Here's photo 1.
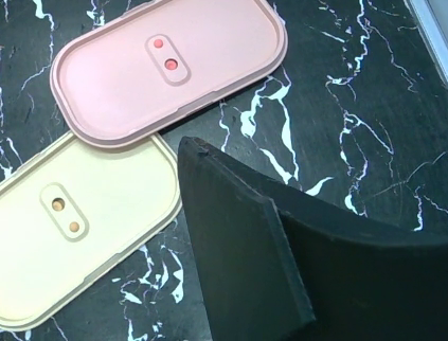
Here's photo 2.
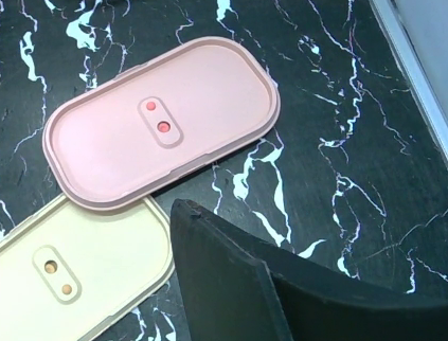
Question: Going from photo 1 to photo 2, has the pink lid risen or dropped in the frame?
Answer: dropped

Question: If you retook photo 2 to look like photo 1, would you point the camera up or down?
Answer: down

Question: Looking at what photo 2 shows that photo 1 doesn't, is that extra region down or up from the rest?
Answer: up

